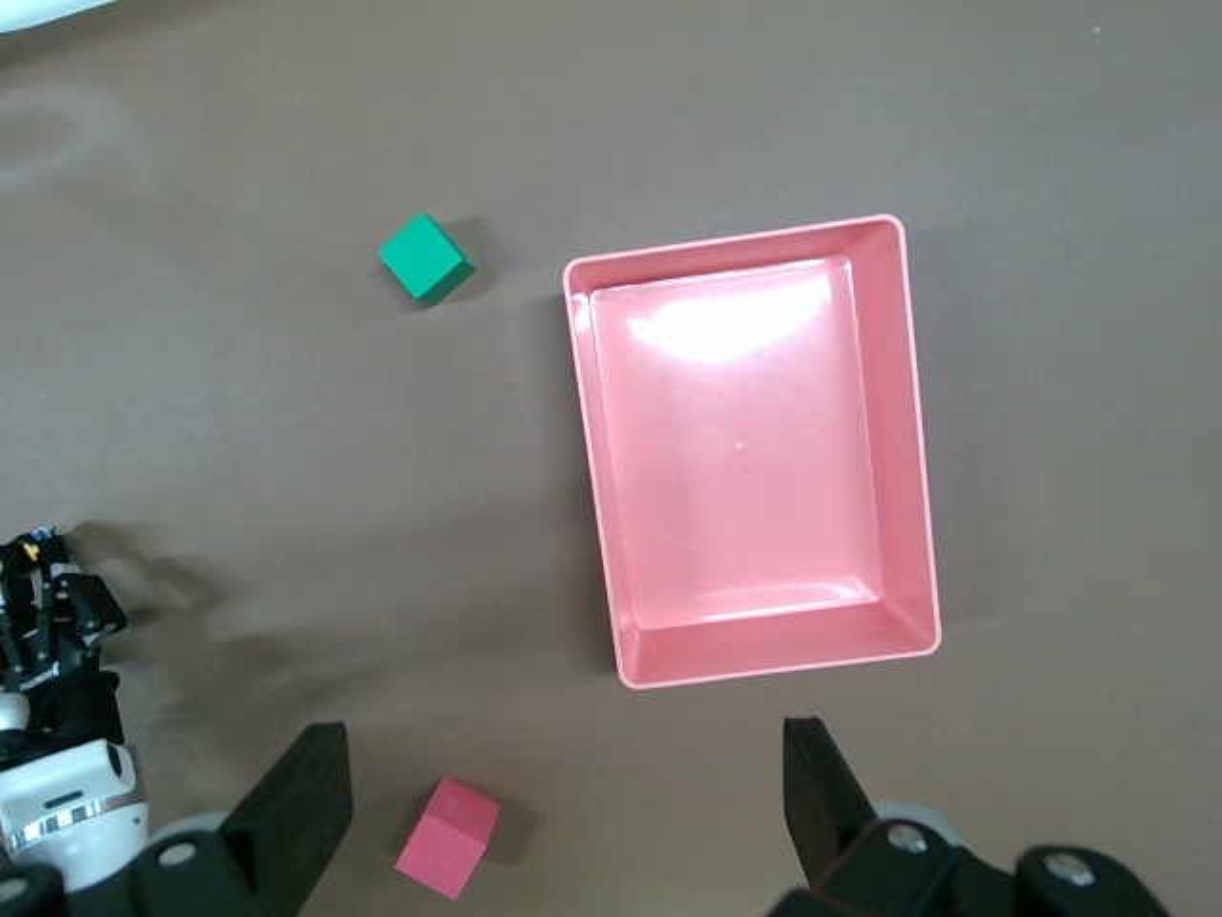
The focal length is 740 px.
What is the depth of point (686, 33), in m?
0.592
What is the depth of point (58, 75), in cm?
61.9
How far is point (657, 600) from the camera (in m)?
0.650
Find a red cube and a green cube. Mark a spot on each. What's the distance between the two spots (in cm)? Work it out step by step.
Red cube: pixel (449, 839), depth ≈ 62.8 cm
Green cube: pixel (422, 256), depth ≈ 57.7 cm
Offset across the image ≈ 48.4 cm
Depth offset = 62.8 − 57.7 = 5.1 cm
Total distance = √(offset across the image² + depth offset²) = √(48.4² + 5.1²) = 48.7 cm
